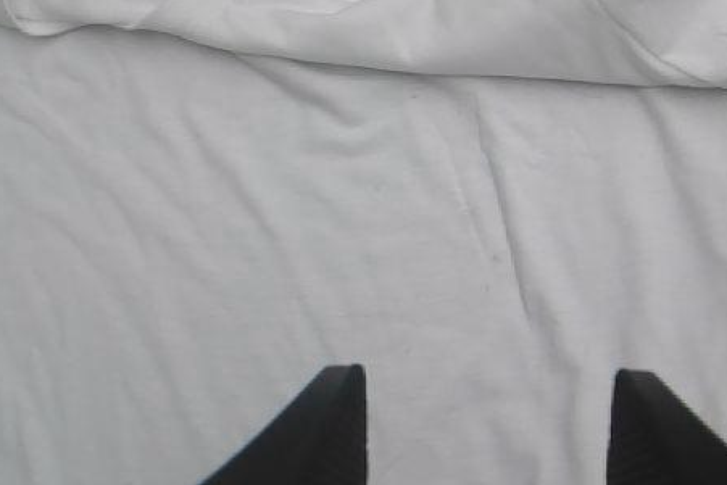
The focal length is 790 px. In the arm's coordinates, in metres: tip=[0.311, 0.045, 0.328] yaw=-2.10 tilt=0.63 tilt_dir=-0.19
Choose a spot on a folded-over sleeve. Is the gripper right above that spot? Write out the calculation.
Folded-over sleeve: pixel (706, 12)
Spot straight below the gripper: (606, 408)
Offset right in the image ≈ 0.050 m
Offset up in the image ≈ 0.182 m
Image right, in the arm's axes = (cos(yaw), sin(yaw)) = (cos(-2.10), sin(-2.10)) = (-0.505, -0.863)
Image up, in the arm's axes = (-sin(yaw), cos(yaw)) = (0.863, -0.505)
Move = offset right * image right + offset up * image up = 0.050 * (-0.505, -0.863) + 0.182 * (0.863, -0.505) = (0.132, -0.135) m
Target = tip + move = (0.311, 0.045) + (0.132, -0.135) = (0.443, -0.090) m
Length of the move = sqrt(0.132^2 + (-0.135)^2) = 0.189 m
Lined up (within 0.02 m)? 0.189 >= 0.02, so no
